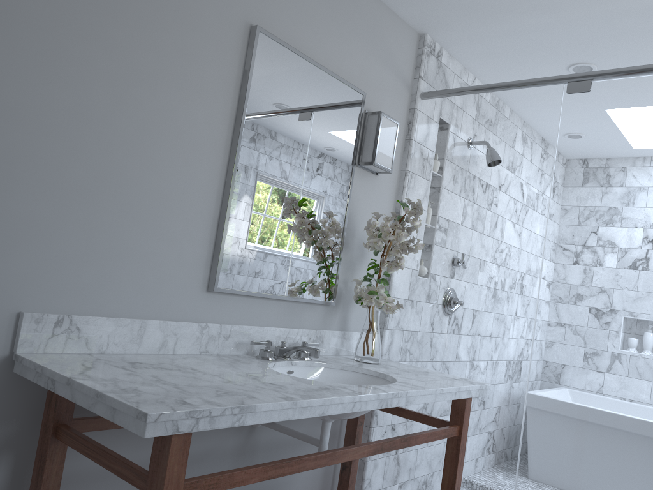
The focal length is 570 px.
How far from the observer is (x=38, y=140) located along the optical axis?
5.00 ft

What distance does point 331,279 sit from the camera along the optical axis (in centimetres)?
248

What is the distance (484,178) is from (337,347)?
4522 millimetres

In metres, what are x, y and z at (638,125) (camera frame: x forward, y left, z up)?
(6.82, -3.76, 1.44)

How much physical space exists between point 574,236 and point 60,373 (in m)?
6.48

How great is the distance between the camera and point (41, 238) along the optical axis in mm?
1546

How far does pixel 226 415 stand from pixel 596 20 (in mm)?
2396

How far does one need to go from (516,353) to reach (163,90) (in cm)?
508

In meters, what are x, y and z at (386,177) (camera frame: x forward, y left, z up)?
(2.80, -0.30, 0.33)

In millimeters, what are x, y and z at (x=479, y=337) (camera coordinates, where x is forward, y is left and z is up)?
(5668, -1537, -924)

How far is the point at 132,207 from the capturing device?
1.75 m

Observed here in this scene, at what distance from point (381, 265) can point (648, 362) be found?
4.40m

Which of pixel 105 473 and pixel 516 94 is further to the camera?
pixel 516 94

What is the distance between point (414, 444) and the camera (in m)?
2.00

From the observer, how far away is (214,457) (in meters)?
2.07

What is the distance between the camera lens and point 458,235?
6093mm

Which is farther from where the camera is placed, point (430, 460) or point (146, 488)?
point (430, 460)

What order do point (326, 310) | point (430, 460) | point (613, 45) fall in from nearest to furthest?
point (326, 310)
point (613, 45)
point (430, 460)

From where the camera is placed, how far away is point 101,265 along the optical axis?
1685 mm

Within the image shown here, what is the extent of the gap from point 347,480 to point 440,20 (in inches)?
87.6

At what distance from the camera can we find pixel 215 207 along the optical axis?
2.00 metres

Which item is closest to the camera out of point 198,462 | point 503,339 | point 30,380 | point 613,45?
point 30,380

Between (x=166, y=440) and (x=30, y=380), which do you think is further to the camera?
(x=30, y=380)
